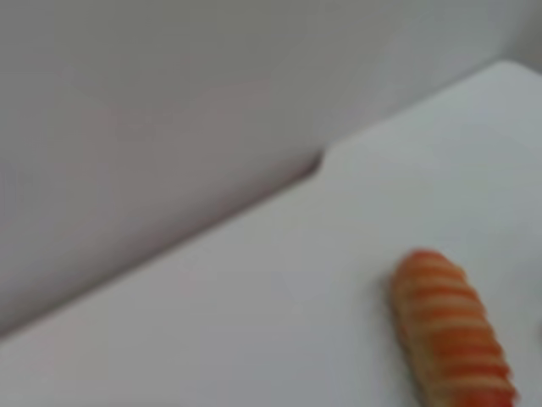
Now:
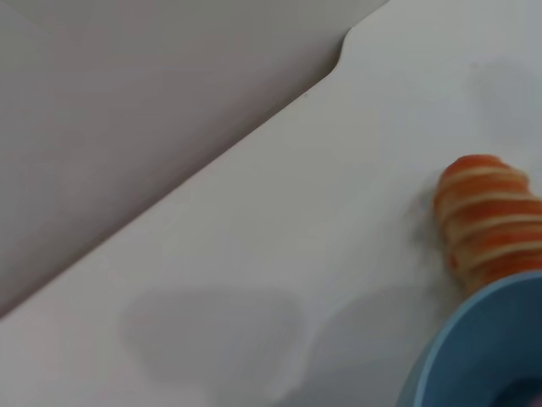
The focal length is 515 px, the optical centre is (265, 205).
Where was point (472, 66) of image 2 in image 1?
[421, 187]
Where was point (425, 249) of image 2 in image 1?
[383, 325]
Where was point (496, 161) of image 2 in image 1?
[441, 257]
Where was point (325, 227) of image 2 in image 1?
[301, 299]
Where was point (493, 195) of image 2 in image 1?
[439, 282]
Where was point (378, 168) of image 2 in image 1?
[345, 256]
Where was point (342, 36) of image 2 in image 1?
[319, 153]
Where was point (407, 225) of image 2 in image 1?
[369, 304]
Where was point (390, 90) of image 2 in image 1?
[356, 196]
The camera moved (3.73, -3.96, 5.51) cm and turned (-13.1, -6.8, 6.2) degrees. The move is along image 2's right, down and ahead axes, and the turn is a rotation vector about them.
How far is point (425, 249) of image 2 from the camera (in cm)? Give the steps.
In image 1: (383, 325)
Lens distortion: small
With the camera's turn undone = (383, 325) rotated by (13.1, 6.8, -6.2) degrees = (452, 190)
Shift in y = 190 − 249 = -59 px
Pixels from centre = 190 − 205 = -15 px
Depth = (focal length × move down − pixels from centre × move ahead) / shift = (515 × (-3.96) − (-15) × 5.51) / (-59) = (-2039.4 − (-82.65)) / (-59) = -1956.75 / (-59) = 33.2 cm
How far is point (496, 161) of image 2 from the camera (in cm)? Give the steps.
In image 1: (441, 257)
Lens distortion: small
With the camera's turn undone = (441, 257) rotated by (13.1, 6.8, -6.2) degrees = (513, 114)
Shift in y = 114 − 161 = -47 px
Pixels from centre = 114 − 205 = -91 px
Depth = (focal length × move down − pixels from centre × move ahead) / shift = (515 × (-3.96) − (-91) × 5.51) / (-47) = (-2039.4 − (-501.41)) / (-47) = -1537.99 / (-47) = 32.7 cm
